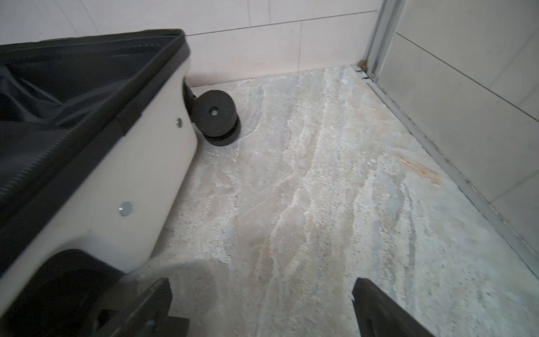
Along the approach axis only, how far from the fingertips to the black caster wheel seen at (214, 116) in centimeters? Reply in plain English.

The black caster wheel seen at (214, 116): 18.0 centimetres.

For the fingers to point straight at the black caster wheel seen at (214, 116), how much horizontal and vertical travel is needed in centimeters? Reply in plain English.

Translate 6.4 centimetres left and 4.3 centimetres up.

